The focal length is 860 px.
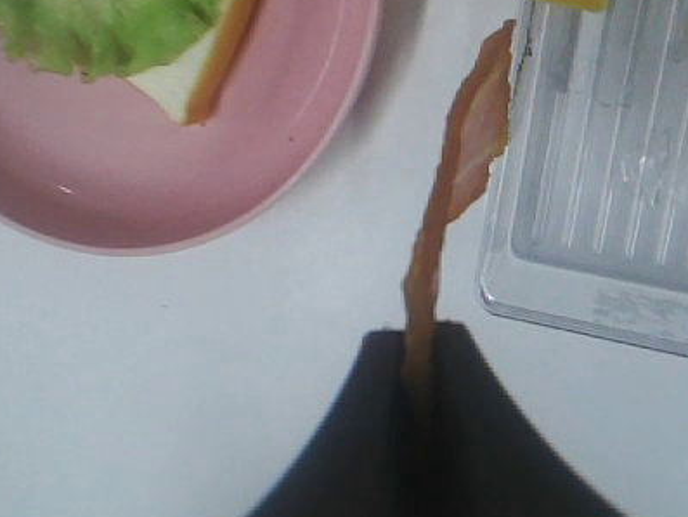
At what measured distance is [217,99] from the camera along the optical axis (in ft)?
1.081

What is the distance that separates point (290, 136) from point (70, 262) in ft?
0.372

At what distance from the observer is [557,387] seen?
32.8 centimetres

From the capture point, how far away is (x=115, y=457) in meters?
0.384

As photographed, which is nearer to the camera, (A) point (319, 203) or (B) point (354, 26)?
(B) point (354, 26)

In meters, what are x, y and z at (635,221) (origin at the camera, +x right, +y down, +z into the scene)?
(0.104, -0.013, 0.305)

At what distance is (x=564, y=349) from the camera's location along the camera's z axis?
0.324 meters

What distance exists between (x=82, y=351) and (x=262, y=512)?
1.031 feet

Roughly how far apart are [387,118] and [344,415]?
23.5cm

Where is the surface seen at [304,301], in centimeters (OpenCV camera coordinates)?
(-1.6, 1.6, 34.6)

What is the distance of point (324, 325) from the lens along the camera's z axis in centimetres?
34.6

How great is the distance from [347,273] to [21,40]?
14.7 cm

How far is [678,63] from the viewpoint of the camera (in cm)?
28.8

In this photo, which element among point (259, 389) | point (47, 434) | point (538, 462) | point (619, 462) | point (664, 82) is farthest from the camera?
point (47, 434)

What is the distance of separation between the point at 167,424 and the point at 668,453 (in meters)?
0.199

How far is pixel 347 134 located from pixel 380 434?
243 mm

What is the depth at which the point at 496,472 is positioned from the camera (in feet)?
0.271

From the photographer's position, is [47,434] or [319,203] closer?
[319,203]

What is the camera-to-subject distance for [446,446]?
0.302ft

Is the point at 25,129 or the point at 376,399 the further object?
the point at 25,129

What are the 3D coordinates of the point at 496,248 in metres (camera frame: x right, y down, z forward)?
(0.057, -0.003, 0.321)

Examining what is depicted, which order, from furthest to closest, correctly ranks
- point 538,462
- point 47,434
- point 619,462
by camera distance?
point 47,434
point 619,462
point 538,462

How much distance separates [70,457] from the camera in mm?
390
